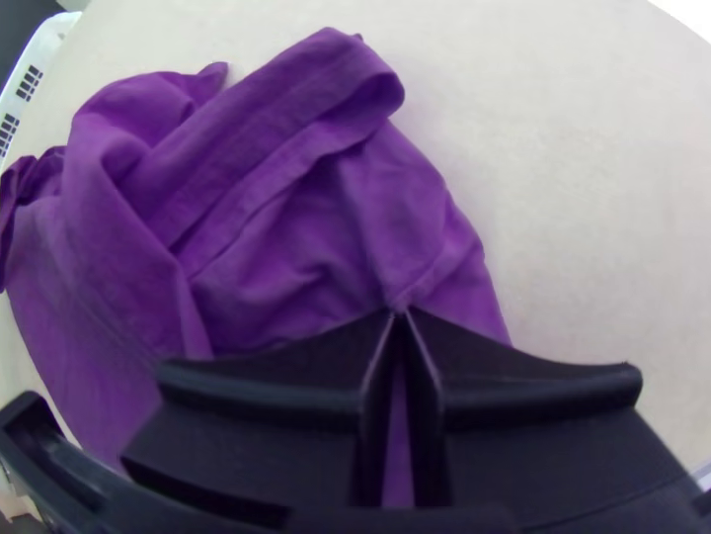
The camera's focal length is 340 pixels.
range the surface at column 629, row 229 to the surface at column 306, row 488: 150 mm
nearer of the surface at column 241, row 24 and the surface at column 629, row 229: the surface at column 629, row 229
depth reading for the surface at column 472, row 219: 126 mm
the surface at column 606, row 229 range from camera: 112 mm
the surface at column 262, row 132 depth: 119 mm
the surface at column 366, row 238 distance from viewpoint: 111 mm
